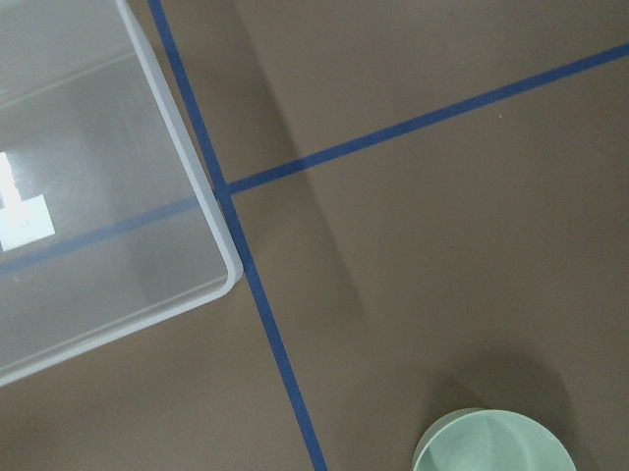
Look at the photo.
Estimate the distance from the camera to the surface at (186, 346). Answer in cm. Leave out the unit. 36.2
Straight-line distance, the surface at (419, 205) to the surface at (10, 424)? Answer in cm. Leave out the unit. 36.8
Between the surface at (182, 276) and the surface at (186, 346), how far is it? Answer in cm. Leave out the unit. 5.6
distance camera the surface at (40, 189)
Answer in cm. Leave out the unit. 37.0
Depth estimate for the surface at (442, 148), please. Answer in cm. Leave out the unit. 37.7
Please tell me the depth of the surface at (182, 276) as seen from the camera. Answer in cm. Leave out the unit. 36.7
